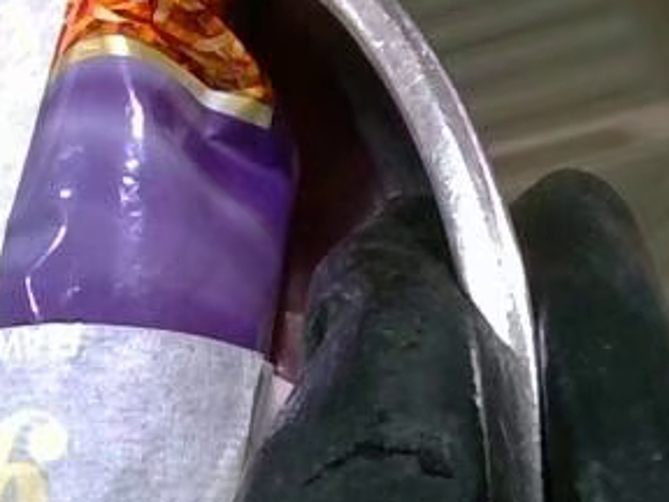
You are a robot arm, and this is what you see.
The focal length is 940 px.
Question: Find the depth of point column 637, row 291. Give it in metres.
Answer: Around 0.068m.

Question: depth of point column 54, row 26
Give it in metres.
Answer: About 0.118m.

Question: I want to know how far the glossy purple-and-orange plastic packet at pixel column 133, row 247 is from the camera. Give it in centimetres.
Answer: Approximately 10.3cm.

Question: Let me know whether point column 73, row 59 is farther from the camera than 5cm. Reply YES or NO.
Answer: YES

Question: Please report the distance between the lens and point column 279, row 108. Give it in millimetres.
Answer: The depth is 122mm.

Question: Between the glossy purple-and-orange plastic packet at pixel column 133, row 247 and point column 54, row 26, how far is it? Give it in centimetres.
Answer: I get 3.3cm.

